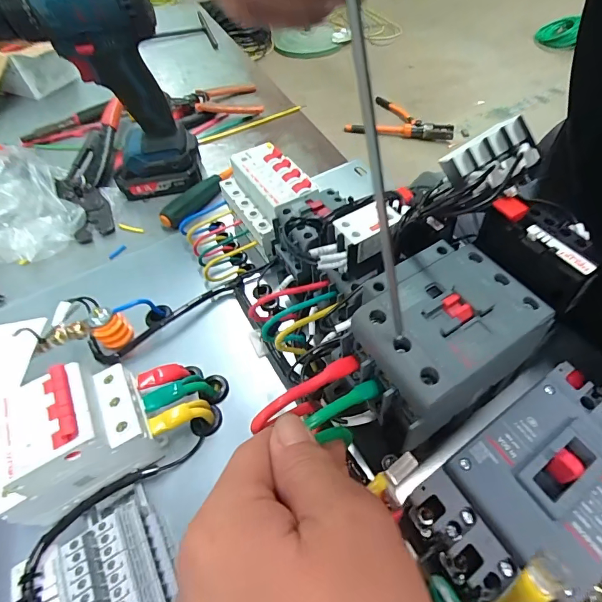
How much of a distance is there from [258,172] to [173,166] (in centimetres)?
14.4

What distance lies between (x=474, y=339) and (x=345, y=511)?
0.358 ft

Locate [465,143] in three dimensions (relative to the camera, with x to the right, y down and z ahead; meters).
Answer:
(0.665, -0.638, 1.463)

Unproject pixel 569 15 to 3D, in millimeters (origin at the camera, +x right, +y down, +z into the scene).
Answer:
(1517, -1608, 1913)

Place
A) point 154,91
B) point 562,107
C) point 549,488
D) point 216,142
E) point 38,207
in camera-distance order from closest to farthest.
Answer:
point 549,488
point 154,91
point 38,207
point 216,142
point 562,107

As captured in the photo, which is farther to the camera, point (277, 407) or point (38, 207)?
point (38, 207)

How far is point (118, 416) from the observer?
263 millimetres

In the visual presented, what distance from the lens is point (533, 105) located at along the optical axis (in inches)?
62.90

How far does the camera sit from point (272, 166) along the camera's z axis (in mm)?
360

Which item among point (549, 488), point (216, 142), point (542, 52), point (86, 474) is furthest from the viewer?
point (542, 52)

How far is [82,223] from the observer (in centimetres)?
45.1

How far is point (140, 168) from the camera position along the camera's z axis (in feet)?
1.480

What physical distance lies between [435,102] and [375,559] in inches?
80.82

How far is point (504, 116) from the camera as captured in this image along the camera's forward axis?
1581mm

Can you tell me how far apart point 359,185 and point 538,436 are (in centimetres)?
32.7

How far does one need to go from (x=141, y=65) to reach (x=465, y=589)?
0.470m

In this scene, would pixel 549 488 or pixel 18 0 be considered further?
pixel 18 0

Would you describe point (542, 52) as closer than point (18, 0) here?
No

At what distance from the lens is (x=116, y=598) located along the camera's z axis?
211 millimetres

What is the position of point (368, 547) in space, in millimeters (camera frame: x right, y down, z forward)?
(21, 71, 120)

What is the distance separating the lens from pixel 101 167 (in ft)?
1.610

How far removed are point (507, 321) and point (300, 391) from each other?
115mm

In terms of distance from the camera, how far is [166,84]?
67.2cm
